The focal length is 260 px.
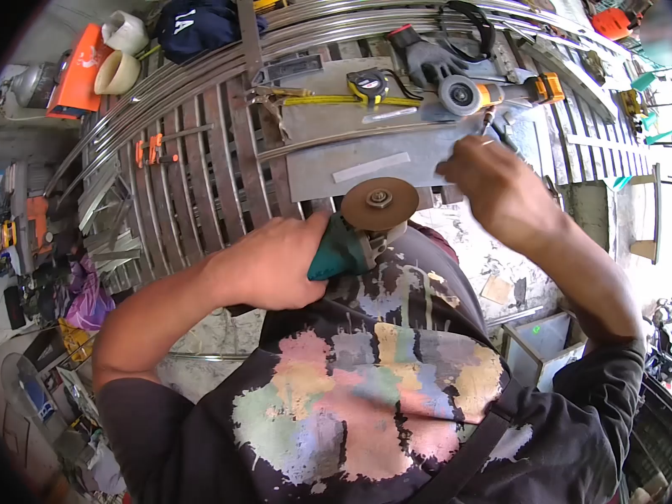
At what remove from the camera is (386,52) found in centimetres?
48.9

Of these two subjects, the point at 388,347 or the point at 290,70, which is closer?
the point at 388,347

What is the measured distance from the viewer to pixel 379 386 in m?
0.193

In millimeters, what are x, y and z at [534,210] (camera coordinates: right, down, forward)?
(171, -38, 174)

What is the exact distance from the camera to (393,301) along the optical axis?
283 mm

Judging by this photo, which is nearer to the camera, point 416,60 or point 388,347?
point 388,347

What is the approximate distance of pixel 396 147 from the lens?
1.810 feet

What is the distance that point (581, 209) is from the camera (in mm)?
1125

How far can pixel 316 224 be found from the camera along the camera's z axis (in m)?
0.294

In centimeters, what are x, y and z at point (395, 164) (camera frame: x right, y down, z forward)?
(13.4, -20.2, 55.8)

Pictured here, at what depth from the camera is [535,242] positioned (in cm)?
18.5

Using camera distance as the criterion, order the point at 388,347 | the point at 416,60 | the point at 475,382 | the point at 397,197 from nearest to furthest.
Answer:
the point at 475,382 → the point at 388,347 → the point at 397,197 → the point at 416,60

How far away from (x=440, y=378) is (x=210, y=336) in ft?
6.264

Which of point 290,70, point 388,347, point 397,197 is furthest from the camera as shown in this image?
point 290,70

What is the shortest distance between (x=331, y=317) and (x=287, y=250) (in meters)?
0.089

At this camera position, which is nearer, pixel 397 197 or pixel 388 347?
pixel 388 347

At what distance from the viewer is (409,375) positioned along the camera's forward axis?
0.212 metres

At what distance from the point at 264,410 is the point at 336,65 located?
66.5 centimetres

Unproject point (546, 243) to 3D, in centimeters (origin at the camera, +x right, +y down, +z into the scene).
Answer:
(19.5, -0.9, 18.1)

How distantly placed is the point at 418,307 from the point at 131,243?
85.1cm

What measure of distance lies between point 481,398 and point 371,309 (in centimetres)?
15.3

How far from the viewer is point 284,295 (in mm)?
258

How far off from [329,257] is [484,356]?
0.663ft
